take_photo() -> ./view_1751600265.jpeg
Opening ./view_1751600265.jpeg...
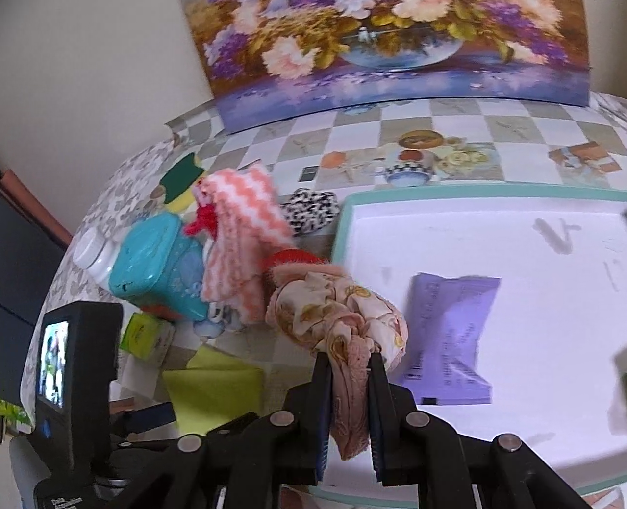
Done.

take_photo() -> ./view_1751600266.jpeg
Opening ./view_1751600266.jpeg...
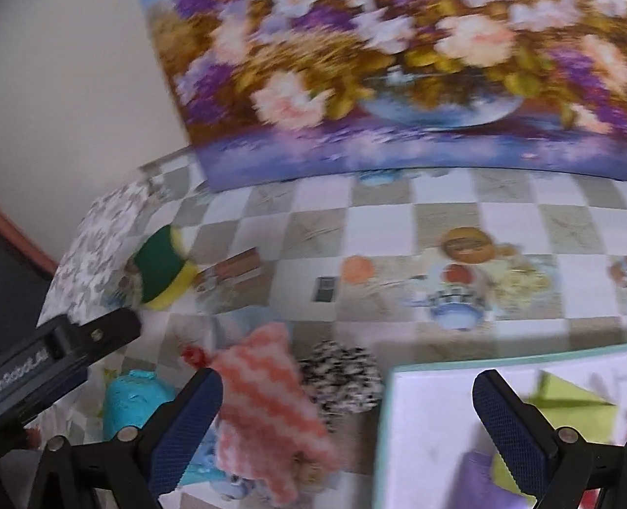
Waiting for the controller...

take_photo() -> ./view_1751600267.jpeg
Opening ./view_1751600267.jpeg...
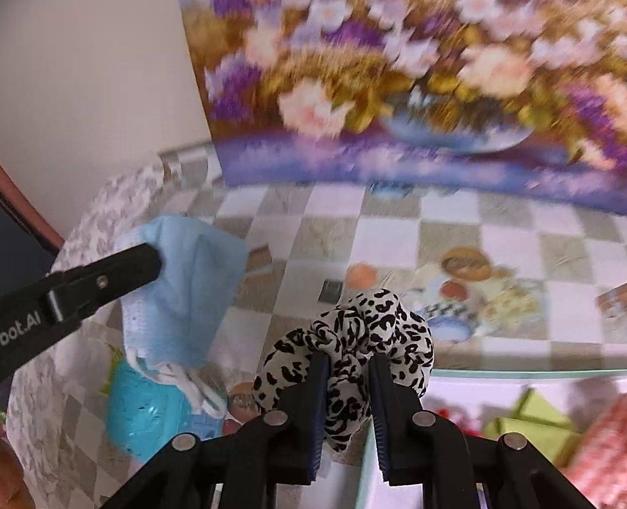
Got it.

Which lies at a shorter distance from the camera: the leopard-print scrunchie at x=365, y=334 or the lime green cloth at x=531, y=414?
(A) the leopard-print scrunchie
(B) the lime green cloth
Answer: (A) the leopard-print scrunchie
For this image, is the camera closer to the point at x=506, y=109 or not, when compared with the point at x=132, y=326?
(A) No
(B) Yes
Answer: (A) No
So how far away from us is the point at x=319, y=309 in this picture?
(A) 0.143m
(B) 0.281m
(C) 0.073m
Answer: (B) 0.281m
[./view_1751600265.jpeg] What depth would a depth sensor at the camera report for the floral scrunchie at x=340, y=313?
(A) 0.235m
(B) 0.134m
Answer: (B) 0.134m
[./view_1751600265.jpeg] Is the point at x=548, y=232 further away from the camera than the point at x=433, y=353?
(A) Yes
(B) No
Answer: (A) Yes
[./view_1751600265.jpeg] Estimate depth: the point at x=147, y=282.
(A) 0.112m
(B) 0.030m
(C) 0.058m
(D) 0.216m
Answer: (D) 0.216m
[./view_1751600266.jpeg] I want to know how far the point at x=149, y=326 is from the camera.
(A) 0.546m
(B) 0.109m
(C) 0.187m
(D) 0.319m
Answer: (D) 0.319m
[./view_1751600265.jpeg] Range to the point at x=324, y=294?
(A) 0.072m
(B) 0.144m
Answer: (B) 0.144m
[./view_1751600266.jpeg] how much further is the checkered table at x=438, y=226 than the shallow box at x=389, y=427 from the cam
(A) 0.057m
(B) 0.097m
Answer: (B) 0.097m
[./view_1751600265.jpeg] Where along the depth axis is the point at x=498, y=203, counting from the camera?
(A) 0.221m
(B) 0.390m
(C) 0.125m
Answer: (A) 0.221m
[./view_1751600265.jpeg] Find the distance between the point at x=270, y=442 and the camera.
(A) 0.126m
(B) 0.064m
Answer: (B) 0.064m
